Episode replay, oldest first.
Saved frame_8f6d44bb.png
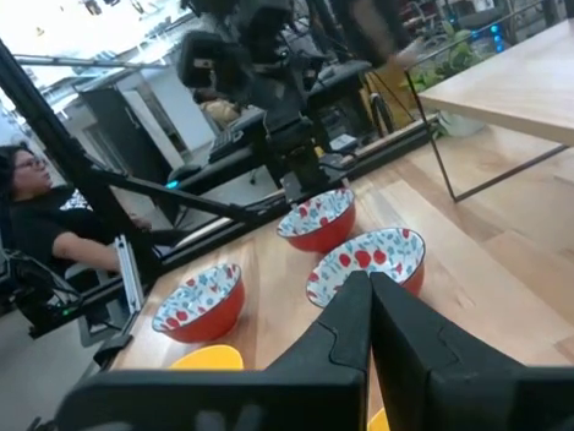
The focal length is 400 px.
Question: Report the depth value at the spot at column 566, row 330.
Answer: 26.4 centimeters

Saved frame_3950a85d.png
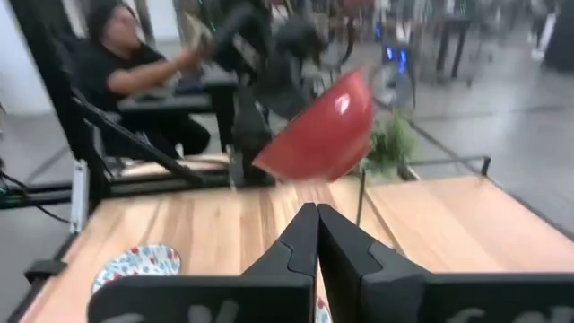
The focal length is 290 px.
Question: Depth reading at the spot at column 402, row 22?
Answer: 409.1 centimeters

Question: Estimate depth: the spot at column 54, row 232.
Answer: 60.3 centimeters

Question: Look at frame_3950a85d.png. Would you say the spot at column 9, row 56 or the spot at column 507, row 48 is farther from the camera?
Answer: the spot at column 507, row 48

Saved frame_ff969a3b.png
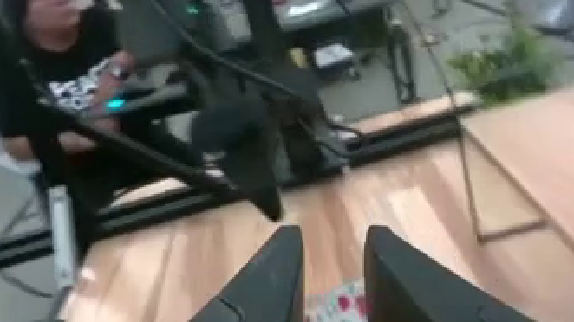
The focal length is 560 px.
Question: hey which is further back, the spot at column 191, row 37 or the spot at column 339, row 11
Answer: the spot at column 339, row 11

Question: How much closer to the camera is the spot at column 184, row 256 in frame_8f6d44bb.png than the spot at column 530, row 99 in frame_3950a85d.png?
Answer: 302.0 centimeters

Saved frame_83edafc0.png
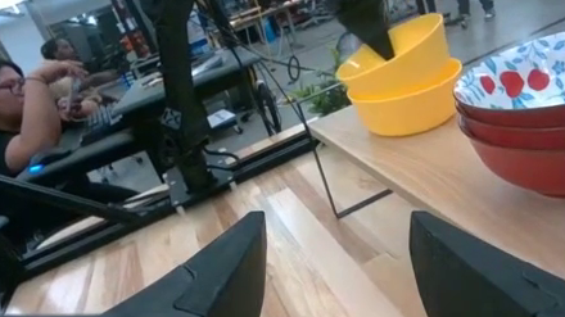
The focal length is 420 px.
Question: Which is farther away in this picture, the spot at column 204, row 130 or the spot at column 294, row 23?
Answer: the spot at column 294, row 23

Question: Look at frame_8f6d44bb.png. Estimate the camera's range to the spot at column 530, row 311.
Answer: 29.4 centimeters

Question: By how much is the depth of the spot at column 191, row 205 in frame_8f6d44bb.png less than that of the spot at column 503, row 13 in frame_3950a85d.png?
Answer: 322.1 centimeters

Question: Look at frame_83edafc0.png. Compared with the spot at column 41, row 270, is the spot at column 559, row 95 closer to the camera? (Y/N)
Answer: Y

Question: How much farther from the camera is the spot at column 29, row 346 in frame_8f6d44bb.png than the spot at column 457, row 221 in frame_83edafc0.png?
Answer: 334.3 centimeters

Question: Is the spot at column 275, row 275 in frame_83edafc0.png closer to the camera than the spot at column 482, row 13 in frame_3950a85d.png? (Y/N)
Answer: Y

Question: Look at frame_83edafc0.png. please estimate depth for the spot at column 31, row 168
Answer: 122.1 centimeters

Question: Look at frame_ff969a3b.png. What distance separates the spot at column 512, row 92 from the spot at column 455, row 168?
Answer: 12.6 centimeters

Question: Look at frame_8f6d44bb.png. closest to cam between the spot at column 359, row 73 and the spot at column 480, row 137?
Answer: the spot at column 480, row 137

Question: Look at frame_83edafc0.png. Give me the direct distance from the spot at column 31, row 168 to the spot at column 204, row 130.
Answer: 73.8 centimeters

